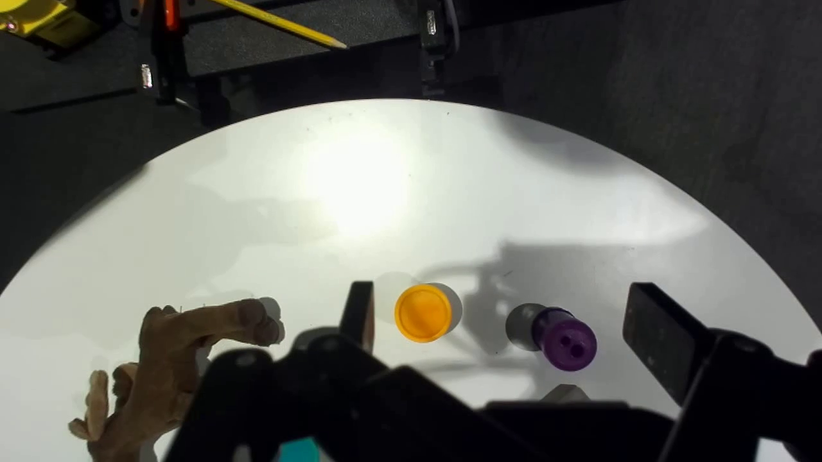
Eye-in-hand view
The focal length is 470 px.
Operator: Can you estimate how wide the yellow tub actually is?
A) 0.094 m
B) 0.049 m
C) 0.025 m
Robot: B)
